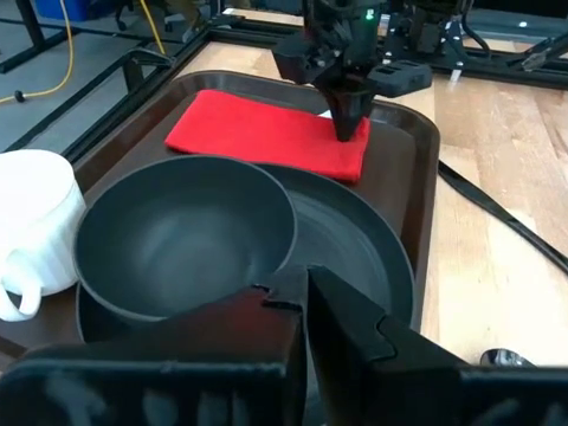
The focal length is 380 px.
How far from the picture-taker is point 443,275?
0.344 meters

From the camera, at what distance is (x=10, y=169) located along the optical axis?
0.883 feet

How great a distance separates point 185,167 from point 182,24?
2.525m

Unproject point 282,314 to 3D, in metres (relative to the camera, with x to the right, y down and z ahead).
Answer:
(0.000, 0.018, 0.067)

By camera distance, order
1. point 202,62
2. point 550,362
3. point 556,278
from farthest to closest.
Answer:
point 202,62
point 556,278
point 550,362

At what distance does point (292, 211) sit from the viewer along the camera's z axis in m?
0.272

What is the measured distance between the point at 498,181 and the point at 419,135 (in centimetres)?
10.1

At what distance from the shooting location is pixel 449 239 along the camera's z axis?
37.4cm

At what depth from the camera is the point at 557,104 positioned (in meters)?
0.565

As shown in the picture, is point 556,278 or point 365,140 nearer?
point 556,278

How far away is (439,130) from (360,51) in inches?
7.45

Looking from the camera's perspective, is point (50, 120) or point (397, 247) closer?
point (397, 247)

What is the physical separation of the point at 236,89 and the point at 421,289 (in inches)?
14.58

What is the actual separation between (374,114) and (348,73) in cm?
12.9

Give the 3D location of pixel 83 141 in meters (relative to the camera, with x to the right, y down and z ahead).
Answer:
(-0.223, -0.079, 0.409)

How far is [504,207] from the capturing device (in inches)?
16.16

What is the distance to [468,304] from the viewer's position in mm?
324

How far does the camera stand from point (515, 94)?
57.9 centimetres

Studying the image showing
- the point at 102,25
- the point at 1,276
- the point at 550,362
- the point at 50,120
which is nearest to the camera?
the point at 1,276

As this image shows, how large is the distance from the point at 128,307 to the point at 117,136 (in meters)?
0.238

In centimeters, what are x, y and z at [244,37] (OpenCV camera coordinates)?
(-6.9, -30.1, 65.4)

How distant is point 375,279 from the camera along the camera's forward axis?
313 mm

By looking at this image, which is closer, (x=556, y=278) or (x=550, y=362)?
(x=550, y=362)
